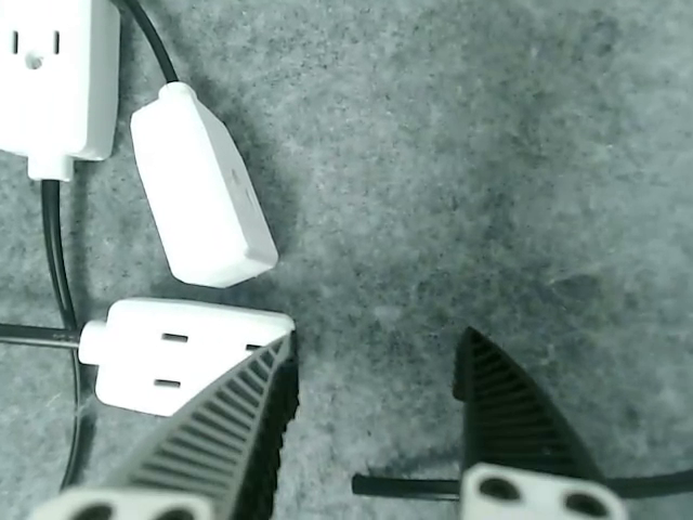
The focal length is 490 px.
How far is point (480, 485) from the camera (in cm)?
7.3
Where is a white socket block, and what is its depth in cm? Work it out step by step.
Pixel: (218, 243)
Endpoints: (161, 89), (232, 284)
Size in pixels = √((232 - 161)² + (284 - 89)²) = 208 px
Actual size ≈ 5.6 cm
Distance from the camera = focal length × actual size / size in pixels = 490 × 5.6 / 208 = 13.2 cm
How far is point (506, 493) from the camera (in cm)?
7.2
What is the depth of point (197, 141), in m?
0.12
